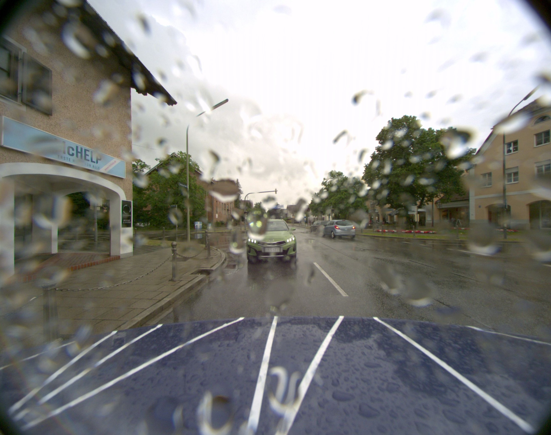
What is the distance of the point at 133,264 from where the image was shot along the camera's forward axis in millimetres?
6602

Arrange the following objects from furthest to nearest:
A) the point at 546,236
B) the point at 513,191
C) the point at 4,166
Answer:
the point at 513,191 → the point at 546,236 → the point at 4,166

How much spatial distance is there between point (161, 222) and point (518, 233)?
41.1m

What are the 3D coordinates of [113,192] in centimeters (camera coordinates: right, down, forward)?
(-550, -91, 653)

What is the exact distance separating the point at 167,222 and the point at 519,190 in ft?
142

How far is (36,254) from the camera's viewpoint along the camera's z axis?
6.90 m

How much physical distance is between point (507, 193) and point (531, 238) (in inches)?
410

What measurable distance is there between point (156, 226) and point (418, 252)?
35.5m

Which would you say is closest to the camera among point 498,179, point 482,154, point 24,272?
point 24,272

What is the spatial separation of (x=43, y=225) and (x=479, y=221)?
36.7 meters

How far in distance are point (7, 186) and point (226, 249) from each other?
7.50m

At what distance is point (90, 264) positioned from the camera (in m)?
6.04

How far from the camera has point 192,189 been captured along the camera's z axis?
32.0 meters

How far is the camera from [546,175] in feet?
59.1

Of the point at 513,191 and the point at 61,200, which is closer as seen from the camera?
the point at 61,200

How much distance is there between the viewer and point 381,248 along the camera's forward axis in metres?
10.1

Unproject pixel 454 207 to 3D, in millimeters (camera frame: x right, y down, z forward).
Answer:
(27173, -1805, 29499)

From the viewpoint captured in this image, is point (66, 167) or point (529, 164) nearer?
point (66, 167)

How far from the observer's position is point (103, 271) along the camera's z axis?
569 centimetres

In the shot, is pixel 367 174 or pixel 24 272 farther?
pixel 367 174

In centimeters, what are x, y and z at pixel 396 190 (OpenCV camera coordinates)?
(1291, -315, 2087)

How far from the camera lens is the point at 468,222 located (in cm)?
2672

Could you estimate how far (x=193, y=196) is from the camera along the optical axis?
3011cm
